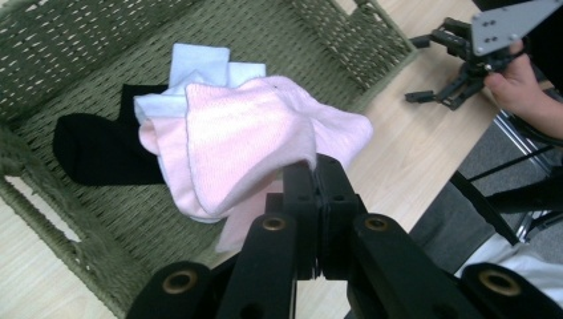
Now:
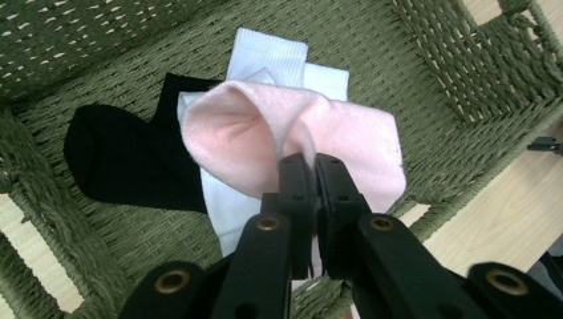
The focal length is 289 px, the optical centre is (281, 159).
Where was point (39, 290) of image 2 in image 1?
[51, 225]
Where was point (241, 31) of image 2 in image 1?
[176, 46]
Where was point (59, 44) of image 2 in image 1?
[38, 73]
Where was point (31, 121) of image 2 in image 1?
[24, 134]
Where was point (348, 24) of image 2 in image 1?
[261, 28]
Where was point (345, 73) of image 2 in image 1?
[263, 66]
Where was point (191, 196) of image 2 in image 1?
[156, 172]
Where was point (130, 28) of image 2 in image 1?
[90, 55]
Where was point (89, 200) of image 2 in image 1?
[78, 185]
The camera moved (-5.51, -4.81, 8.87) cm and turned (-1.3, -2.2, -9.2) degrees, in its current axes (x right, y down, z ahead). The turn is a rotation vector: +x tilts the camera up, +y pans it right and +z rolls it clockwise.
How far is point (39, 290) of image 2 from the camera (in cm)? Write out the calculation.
Match in image 1: (51, 225)
Lens distortion: small
Corrected for the turn = (51, 225) rotated by (1.3, 2.2, 9.2) degrees = (63, 181)
Disparity in y = 181 - 290 = -109 px
Pixels from centre = 181 - 159 = 22 px
Depth = (focal length * move down - pixels from centre * move ahead) / disparity = (289 * (-4.81) - 22 * 8.87) / (-109) = (-1390.09 - 195.14) / (-109) = -1585.23 / (-109) = 14.5 cm
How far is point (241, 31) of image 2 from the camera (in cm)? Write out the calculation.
Match in image 1: (176, 46)
Lens distortion: small
Corrected for the turn = (176, 46) rotated by (1.3, 2.2, 9.2) degrees = (207, 25)
Disparity in x = 207 - 241 = -34 px
Pixels from centre = 207 - 281 = -74 px
Depth = (focal length * move right - pixels from centre * move ahead) / disparity = (289 * (-5.51) - (-74) * 8.87) / (-34) = (-1592.39 - (-656.38)) / (-34) = -936.01 / (-34) = 27.5 cm
